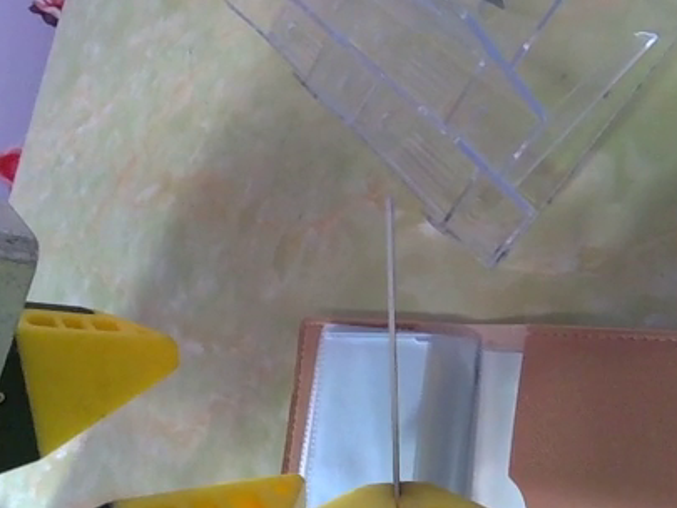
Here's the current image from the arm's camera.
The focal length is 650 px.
(1) What depth does the camera see point x=144, y=116 at? Tell me briefly.
Solution: Somewhere near 43.8cm.
(2) What depth does the camera see point x=218, y=435 at? Tell me briefly.
Solution: Somewhere near 29.2cm.
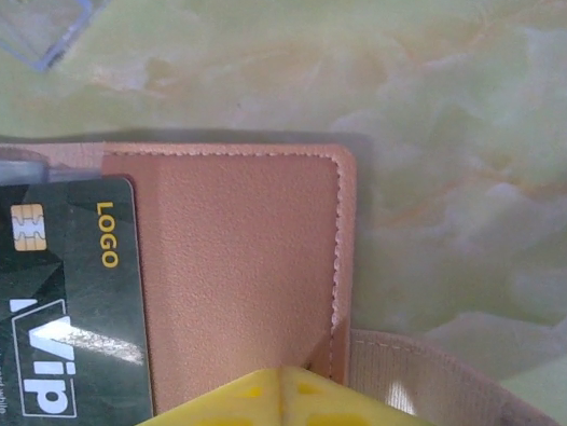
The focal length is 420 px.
(3) What depth does the camera see the black card at x=53, y=299 at? Tell me briefly.
Solution: Somewhere near 10.1cm.
(4) What depth does the camera see point x=510, y=361 at? Tell me briefly.
Solution: Somewhere near 9.2cm.
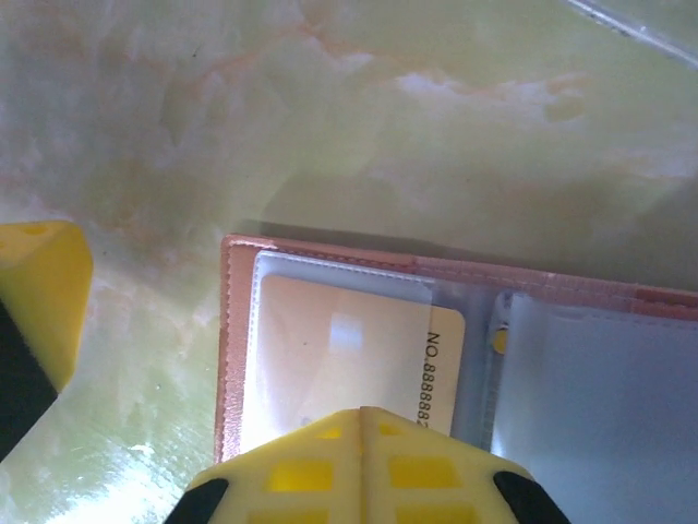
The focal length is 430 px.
(5) What depth does the camera see the holder at x=231, y=349 at? Tell me briefly.
Solution: Somewhere near 13.0cm.
(6) What depth does the camera see point x=274, y=76 at? Tell me briefly.
Solution: Somewhere near 11.9cm.
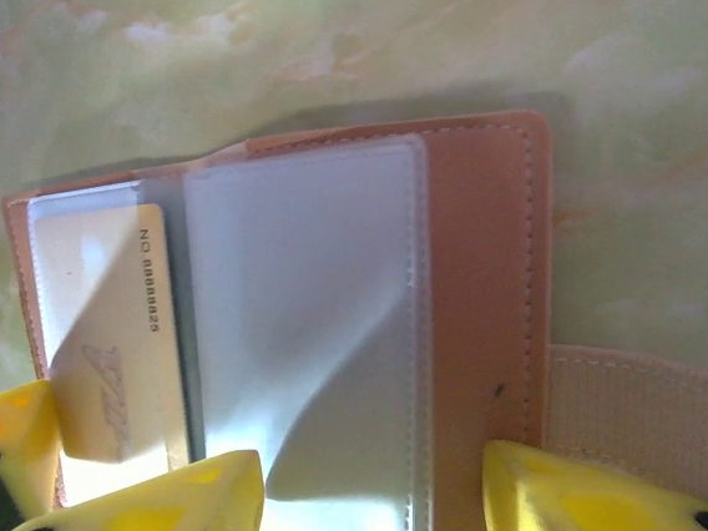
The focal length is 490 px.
(7) What depth does the camera see point x=419, y=497 at? Tell me briefly.
Solution: Somewhere near 9.0cm.
(8) What depth does the camera see the gold card at x=110, y=340 at? Tell me briefly.
Solution: Somewhere near 12.9cm.
